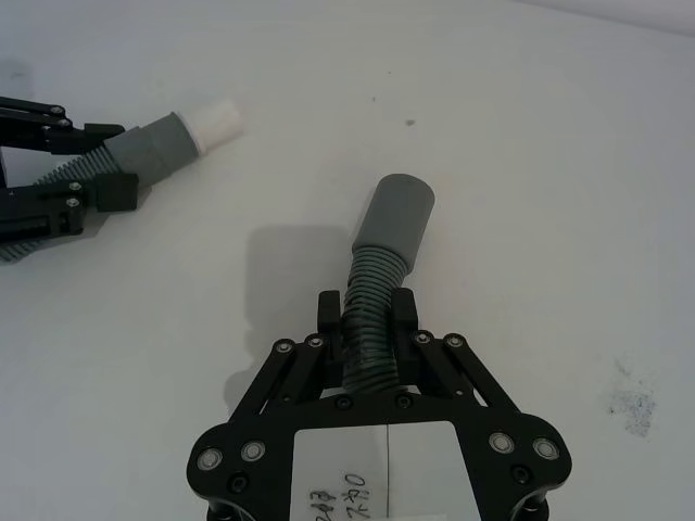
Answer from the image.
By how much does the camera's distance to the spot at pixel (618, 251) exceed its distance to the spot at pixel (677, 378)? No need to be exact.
25 mm
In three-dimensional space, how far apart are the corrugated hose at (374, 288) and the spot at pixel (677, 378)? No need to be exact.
120 mm
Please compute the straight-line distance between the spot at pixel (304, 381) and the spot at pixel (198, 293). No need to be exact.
66 mm
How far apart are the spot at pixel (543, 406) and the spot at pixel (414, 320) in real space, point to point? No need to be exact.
58 mm
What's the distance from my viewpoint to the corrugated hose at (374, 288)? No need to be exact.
167 mm
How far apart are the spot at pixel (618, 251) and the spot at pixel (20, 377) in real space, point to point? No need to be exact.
248 mm
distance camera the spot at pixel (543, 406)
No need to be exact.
155 mm
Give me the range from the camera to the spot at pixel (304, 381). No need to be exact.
137 mm
